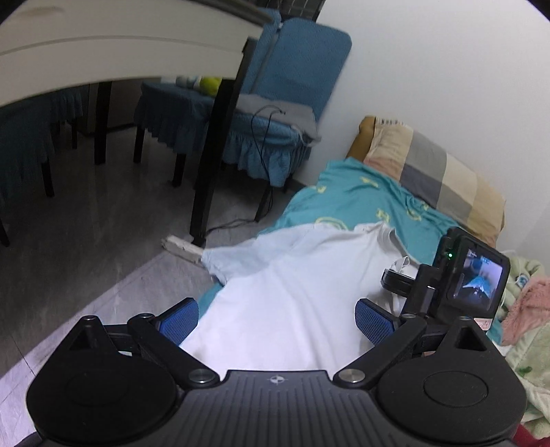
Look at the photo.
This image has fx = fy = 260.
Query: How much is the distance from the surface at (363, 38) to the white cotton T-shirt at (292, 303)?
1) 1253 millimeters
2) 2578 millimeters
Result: 1) 1253 millimeters
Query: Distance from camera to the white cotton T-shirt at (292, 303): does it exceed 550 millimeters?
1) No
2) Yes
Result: 1) No
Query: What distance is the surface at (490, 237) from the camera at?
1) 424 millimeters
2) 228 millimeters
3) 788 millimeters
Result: 3) 788 millimeters
